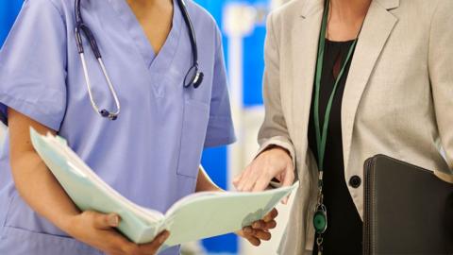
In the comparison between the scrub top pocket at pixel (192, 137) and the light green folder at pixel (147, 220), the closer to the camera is the light green folder.
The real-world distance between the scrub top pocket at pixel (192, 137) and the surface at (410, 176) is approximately 0.5 metres.
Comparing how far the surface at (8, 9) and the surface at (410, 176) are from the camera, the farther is the surface at (8, 9).
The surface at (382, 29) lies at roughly 1.9 metres from the camera.
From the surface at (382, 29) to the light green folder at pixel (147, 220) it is 0.7 metres.
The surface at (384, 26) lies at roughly 1.9 metres from the camera.
